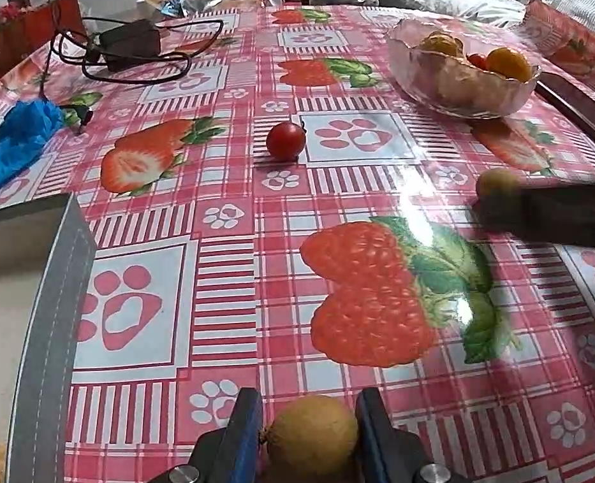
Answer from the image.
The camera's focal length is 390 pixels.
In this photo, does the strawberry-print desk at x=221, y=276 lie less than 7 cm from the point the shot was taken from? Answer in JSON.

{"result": false}

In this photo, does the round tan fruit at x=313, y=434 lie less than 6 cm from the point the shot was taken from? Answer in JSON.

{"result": false}

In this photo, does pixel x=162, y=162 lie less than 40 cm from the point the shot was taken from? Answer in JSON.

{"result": true}

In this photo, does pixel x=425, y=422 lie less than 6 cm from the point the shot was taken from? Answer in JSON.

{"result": false}

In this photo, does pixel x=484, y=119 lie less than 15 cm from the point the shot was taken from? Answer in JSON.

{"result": false}

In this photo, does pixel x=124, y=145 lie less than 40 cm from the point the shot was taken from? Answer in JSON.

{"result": true}

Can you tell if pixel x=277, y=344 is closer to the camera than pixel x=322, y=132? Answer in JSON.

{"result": true}

